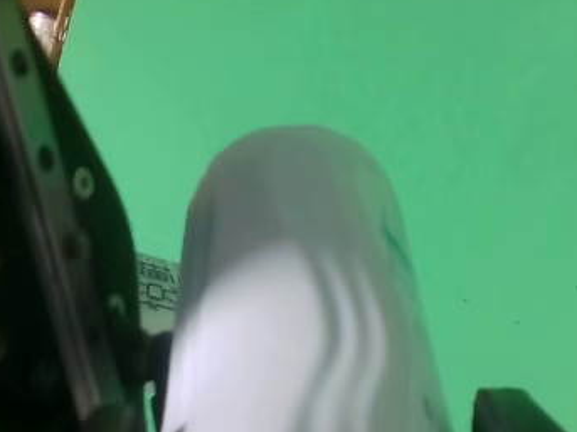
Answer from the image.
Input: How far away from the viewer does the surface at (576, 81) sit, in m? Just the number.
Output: 0.380
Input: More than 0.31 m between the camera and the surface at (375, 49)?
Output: yes
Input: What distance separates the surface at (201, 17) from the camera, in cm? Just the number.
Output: 64.0
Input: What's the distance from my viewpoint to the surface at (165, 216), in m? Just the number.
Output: 0.601
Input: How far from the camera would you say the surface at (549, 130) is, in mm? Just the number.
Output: 383
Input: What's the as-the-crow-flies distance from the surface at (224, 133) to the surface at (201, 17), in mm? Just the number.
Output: 105
